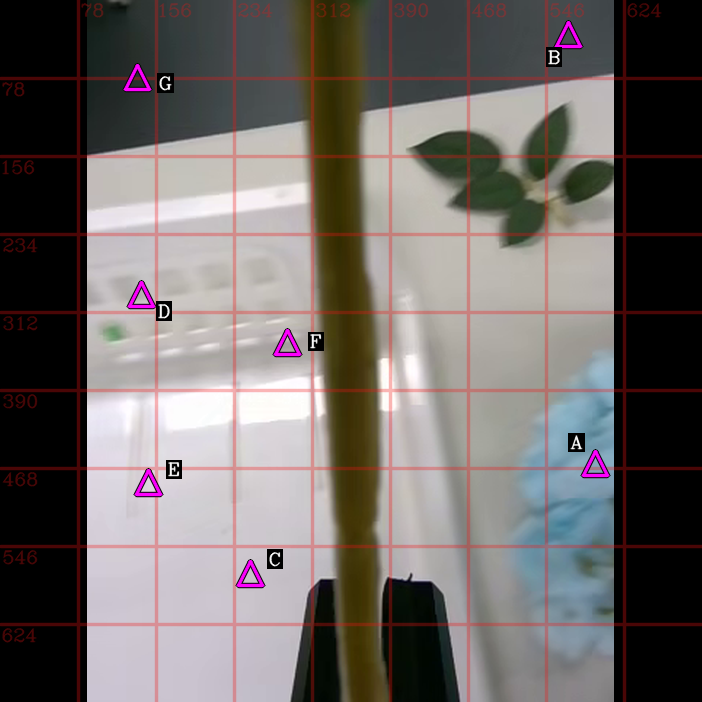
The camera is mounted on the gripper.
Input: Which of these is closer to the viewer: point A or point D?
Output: Point A.
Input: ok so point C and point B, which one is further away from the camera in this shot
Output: Point B.
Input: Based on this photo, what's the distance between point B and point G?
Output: Around 49.9in.
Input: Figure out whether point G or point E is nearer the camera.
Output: Point E.
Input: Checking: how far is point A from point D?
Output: Around 10.1in.
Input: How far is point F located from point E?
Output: Around 4.6in.
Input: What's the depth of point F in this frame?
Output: Around 14.8in.
